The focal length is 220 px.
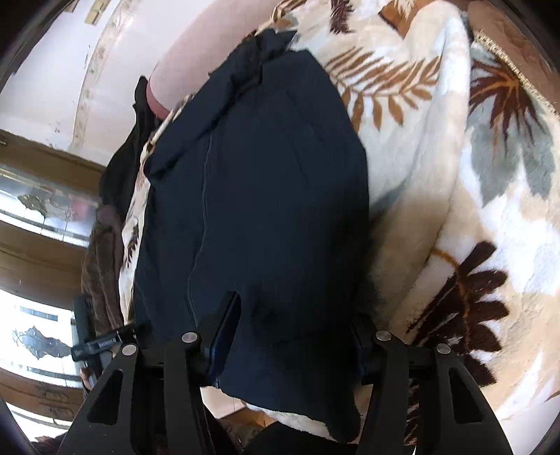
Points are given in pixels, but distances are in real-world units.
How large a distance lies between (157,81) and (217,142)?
58.3cm

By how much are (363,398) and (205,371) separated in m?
0.084

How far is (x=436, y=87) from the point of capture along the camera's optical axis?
9.2 cm

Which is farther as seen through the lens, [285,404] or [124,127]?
[124,127]

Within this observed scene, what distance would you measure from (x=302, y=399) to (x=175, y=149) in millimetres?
423

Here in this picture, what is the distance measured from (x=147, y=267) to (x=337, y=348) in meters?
0.337

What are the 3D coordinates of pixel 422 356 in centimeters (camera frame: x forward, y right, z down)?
(6.2, 5.4, 4.6)

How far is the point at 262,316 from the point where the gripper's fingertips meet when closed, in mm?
23

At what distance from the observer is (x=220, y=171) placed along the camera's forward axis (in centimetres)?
22.8

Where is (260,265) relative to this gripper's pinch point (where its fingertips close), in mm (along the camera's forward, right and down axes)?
(22, -18, -17)

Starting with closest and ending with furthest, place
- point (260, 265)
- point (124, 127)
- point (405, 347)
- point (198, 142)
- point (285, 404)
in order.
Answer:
1. point (405, 347)
2. point (285, 404)
3. point (260, 265)
4. point (198, 142)
5. point (124, 127)

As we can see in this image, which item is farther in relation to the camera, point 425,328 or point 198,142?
point 198,142

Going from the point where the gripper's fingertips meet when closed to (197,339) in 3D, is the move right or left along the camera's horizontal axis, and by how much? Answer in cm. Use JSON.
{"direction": "left", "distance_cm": 3.5}

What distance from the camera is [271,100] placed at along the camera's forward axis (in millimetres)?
198

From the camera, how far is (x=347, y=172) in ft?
0.403

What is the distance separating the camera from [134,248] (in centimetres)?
45.8

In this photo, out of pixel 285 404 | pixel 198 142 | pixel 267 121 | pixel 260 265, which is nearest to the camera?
pixel 285 404

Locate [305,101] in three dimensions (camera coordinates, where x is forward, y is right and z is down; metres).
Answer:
(0.161, 0.019, -0.120)

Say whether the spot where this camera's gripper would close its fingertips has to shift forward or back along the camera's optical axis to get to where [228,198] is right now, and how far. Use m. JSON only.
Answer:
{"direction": "forward", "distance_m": 0.072}

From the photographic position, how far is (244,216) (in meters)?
0.178

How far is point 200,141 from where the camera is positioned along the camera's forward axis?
30.7 cm

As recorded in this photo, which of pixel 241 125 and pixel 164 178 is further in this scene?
pixel 164 178

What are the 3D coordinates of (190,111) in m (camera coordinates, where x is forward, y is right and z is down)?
(0.326, -0.175, -0.239)

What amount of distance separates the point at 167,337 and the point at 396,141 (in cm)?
32.5

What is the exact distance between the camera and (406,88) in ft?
0.392

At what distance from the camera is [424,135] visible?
0.096 meters

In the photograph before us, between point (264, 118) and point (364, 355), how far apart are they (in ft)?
0.720
